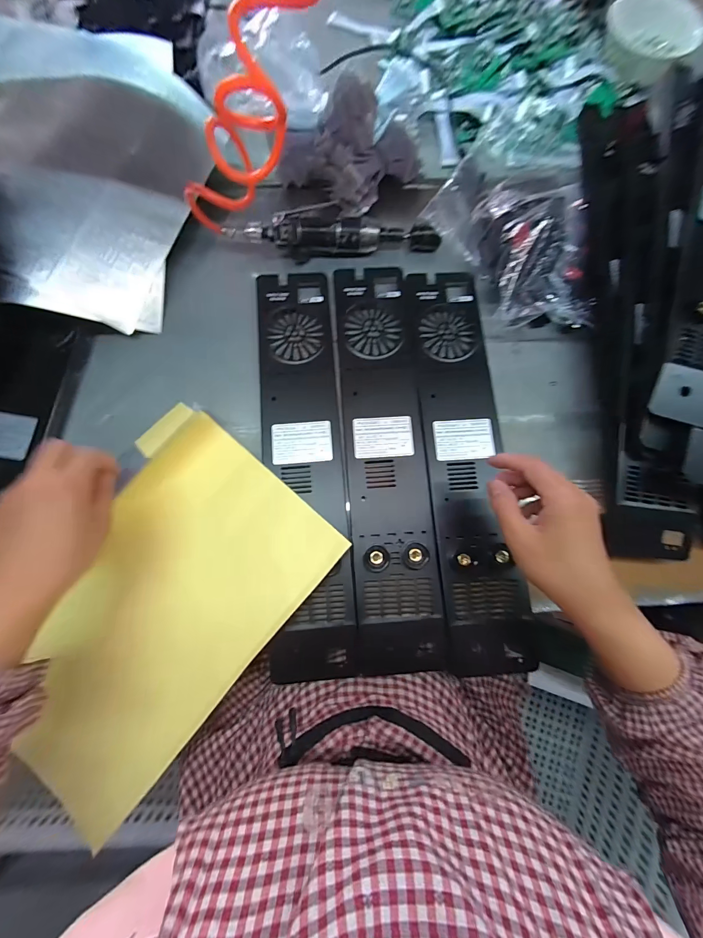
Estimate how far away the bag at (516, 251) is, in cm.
46.0
